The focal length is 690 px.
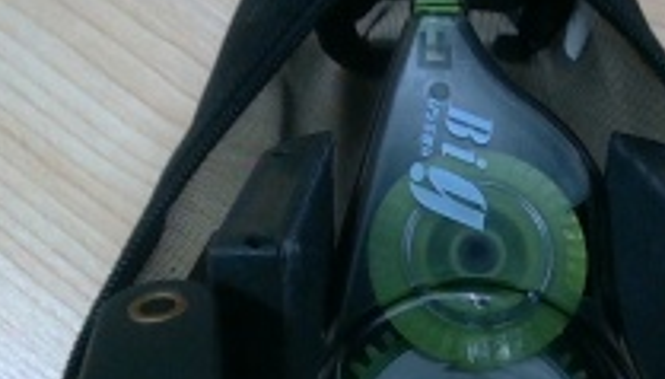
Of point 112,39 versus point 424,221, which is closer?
point 424,221

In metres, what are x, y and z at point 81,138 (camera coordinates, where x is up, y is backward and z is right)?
(0.015, -0.202, -0.070)

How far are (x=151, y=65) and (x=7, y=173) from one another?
4.9 centimetres

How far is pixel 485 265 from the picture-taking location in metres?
0.080

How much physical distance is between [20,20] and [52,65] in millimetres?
21

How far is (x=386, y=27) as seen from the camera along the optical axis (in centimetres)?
18.5

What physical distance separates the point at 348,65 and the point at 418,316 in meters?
0.121

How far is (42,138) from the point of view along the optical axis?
8.02 inches

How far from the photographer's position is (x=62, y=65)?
8.33 inches

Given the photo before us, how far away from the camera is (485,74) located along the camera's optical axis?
90mm

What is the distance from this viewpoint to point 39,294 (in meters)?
0.187

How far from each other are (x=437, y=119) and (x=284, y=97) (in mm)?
109

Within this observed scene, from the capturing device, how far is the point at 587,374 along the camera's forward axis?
76 mm

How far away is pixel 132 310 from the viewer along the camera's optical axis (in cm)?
7.0

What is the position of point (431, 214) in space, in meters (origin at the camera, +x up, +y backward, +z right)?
(-0.003, -0.083, 0.012)

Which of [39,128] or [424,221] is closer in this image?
[424,221]

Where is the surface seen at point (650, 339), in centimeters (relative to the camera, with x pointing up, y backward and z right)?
(-1.8, -8.0, 3.8)

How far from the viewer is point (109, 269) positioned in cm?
18.7

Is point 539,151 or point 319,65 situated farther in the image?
point 319,65

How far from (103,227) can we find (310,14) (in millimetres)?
106
